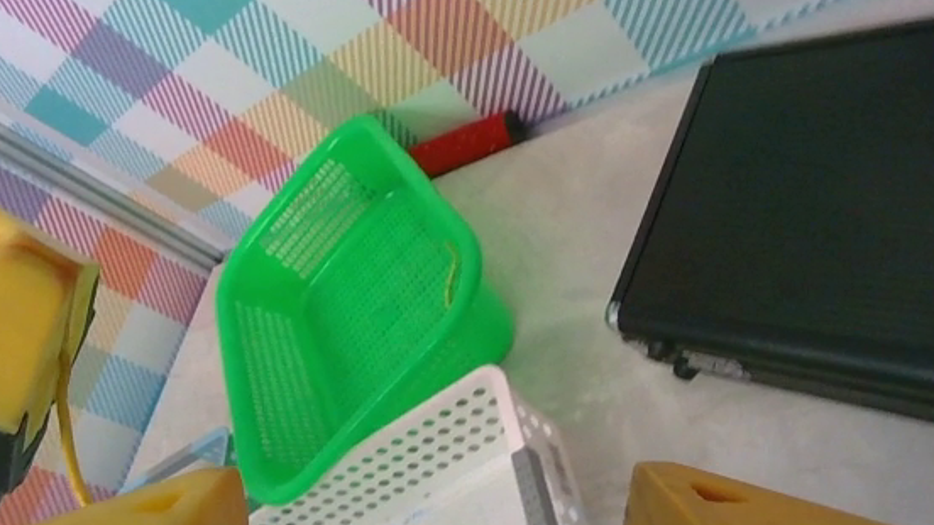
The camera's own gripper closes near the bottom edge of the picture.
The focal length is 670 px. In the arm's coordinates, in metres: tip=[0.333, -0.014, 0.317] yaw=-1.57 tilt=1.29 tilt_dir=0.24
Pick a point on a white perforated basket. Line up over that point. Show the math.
White perforated basket: at (400, 471)
Spot straight below the gripper: below the image
Offset right in the image ≈ -0.257 m
Offset up in the image ≈ 0.173 m
Image right, in the arm's axes = (cos(yaw), sin(yaw)) = (cos(-1.57), sin(-1.57)) = (0.001, -1.000)
Image up, in the arm's axes = (-sin(yaw), cos(yaw)) = (1.000, 0.001)
Move = offset right · image right + offset up · image up = -0.257 · (0.001, -1.000) + 0.173 · (1.000, 0.001) = (0.173, 0.257) m
New position = tip + move = (0.333, -0.014) + (0.173, 0.257) = (0.506, 0.243) m
Distance to move = √(0.173² + 0.257²) = 0.310 m
Lined up already (within 0.02 m)? 0.310 ≥ 0.02, so no
